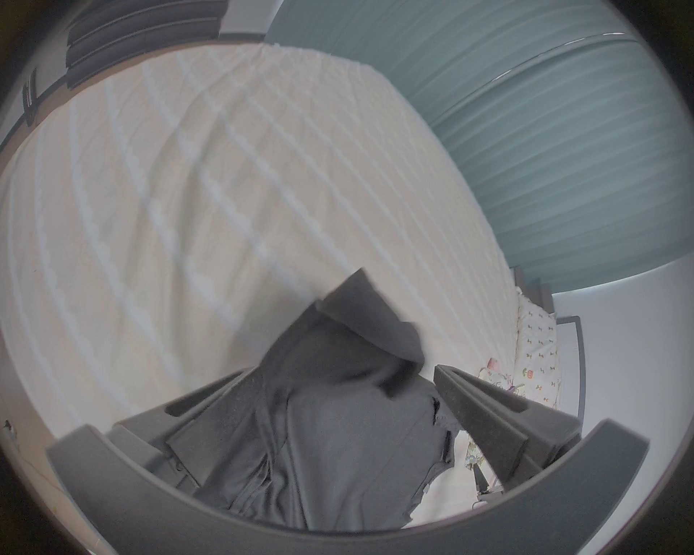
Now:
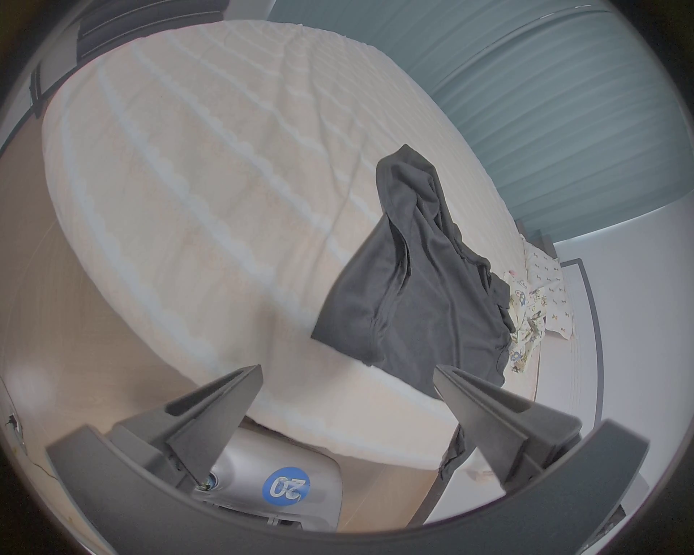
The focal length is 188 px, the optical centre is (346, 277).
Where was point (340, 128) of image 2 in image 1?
[216, 281]
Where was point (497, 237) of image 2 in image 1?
[483, 321]
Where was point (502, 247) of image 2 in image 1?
[486, 332]
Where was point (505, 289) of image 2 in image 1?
hidden
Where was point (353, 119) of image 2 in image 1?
[251, 242]
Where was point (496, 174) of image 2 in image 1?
[499, 218]
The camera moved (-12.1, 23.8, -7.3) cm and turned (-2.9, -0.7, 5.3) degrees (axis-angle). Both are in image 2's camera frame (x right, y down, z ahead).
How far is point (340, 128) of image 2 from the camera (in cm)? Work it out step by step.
Match in image 1: (216, 281)
Lens distortion: too large to triangulate
Depth by eye ≈ 24.2 cm
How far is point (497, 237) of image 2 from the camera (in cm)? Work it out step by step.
Match in image 1: (483, 321)
Lens distortion: too large to triangulate
Depth by eye ≈ 61.1 cm
